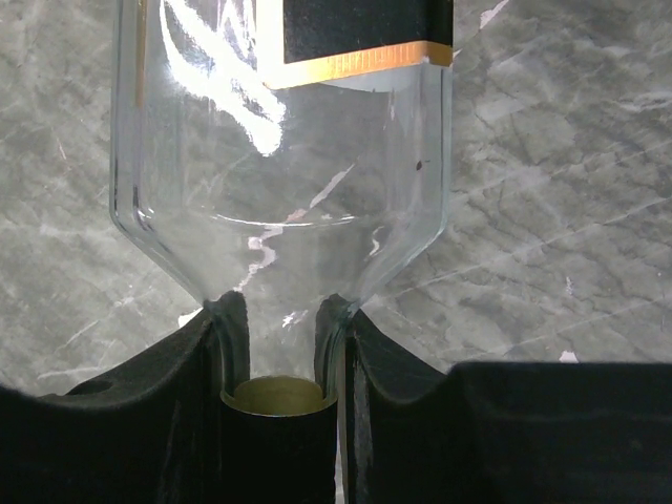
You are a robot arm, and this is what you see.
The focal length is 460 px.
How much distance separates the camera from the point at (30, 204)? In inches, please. 8.3
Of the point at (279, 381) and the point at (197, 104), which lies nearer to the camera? point at (197, 104)
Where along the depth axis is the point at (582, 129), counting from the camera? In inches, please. 6.8
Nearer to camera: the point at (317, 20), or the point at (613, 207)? point at (317, 20)
